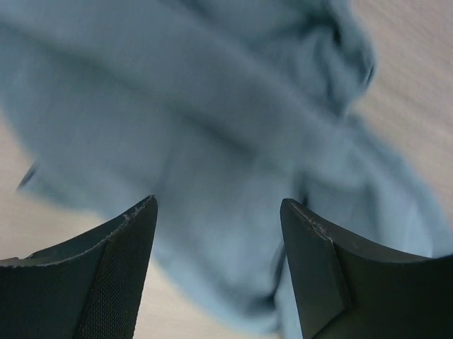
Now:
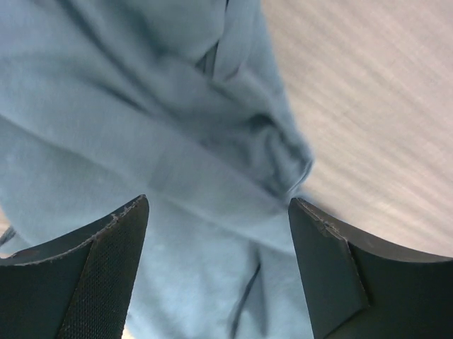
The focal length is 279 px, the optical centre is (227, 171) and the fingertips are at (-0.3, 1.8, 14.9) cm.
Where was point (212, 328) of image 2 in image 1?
[255, 274]
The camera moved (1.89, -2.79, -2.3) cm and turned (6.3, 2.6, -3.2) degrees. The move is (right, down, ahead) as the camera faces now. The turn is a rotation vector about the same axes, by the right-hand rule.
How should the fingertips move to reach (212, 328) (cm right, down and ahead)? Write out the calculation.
Same point in image 1: (255, 274)
Lens distortion: small
Corrected for the turn = (255, 274) rotated by (-6.3, -2.6, 3.2) degrees = (236, 311)
Disparity in x = 236 - 212 = 24 px
Pixels from centre = 236 - 227 = 9 px
Depth = (focal length * move right - pixels from centre * move ahead) / disparity = (279 * 1.89 - 9 * (-2.3)) / 24 = (527.31 - (-20.7)) / 24 = 548.01 / 24 = 22.8 cm
Right of the camera: about -1.2 cm
Down from the camera: about 13.0 cm
From the fingertips = (right, down, depth) - fingertips = (-1.2, 13.0, 22.8) - (-0.3, 1.8, 14.9) = (-0.9, 11.2, 7.9) cm
Between the fingers? no
